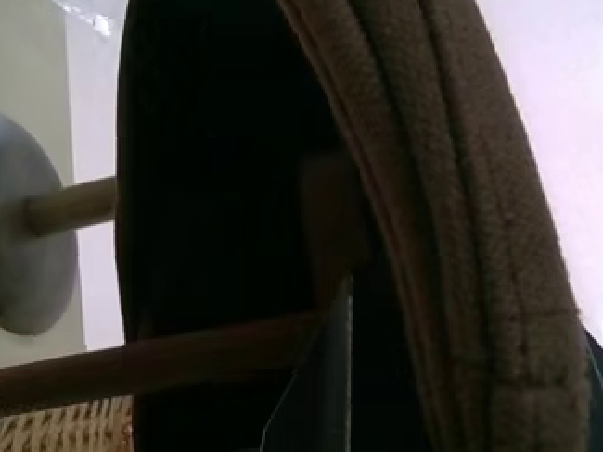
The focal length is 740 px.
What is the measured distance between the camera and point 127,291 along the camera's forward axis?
145 millimetres

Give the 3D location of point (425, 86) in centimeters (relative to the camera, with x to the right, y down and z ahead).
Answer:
(1.1, -1.2, 6.4)

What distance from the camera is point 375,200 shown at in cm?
6.6

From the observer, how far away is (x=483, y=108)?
0.064 metres

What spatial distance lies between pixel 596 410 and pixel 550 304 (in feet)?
0.040

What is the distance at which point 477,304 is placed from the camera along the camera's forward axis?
0.059 m

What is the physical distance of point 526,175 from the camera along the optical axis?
6.2 cm

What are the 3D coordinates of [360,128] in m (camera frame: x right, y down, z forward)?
(0.005, -0.009, 0.066)

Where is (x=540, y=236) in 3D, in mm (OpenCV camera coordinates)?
(20, 1, 61)

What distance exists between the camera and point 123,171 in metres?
0.143

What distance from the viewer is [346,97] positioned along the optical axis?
67 millimetres

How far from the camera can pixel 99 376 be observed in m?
0.121

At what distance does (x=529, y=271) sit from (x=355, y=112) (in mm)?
21

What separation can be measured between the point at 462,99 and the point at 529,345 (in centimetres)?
2.2

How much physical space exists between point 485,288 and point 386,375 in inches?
0.60

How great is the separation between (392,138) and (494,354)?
2.1 cm

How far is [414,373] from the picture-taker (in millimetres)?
69
